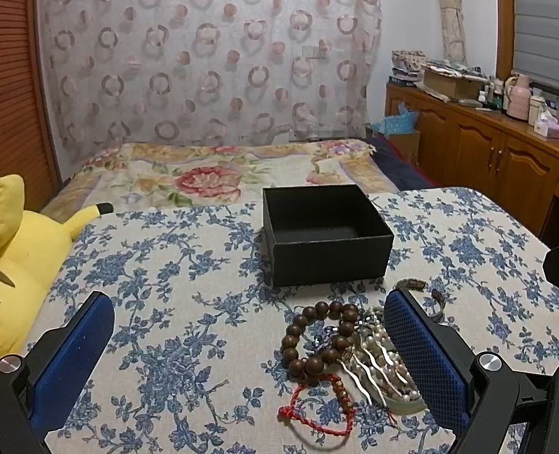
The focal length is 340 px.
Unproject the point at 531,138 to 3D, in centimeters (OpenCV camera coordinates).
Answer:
(114.0, -35.9, 114.3)

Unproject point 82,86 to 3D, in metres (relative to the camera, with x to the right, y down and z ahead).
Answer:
(-1.284, -0.909, 1.779)

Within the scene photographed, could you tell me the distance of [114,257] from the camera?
38.4cm

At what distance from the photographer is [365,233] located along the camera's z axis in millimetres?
416

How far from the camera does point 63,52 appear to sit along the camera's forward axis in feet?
5.32

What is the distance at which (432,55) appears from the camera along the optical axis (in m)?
2.09

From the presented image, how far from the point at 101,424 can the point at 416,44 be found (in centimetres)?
271.2

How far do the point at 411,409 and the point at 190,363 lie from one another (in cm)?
18.9

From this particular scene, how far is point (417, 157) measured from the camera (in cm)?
202.2

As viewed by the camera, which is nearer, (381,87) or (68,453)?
(68,453)

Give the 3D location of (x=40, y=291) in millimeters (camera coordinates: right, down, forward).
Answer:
(-438, 132, 499)

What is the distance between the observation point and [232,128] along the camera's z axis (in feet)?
7.17

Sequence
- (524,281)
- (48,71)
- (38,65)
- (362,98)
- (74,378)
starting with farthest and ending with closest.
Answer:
(362,98) → (48,71) → (38,65) → (524,281) → (74,378)

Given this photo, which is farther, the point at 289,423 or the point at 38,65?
the point at 38,65

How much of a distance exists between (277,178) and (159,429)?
3.752 ft

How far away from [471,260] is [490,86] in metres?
1.82

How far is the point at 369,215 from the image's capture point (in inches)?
15.80

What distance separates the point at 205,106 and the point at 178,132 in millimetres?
259

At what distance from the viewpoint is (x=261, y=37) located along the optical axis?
191.1 centimetres

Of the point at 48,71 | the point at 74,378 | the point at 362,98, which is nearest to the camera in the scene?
the point at 74,378

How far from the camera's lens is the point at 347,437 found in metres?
0.21

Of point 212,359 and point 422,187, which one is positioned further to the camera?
point 422,187

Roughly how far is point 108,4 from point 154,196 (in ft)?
4.89
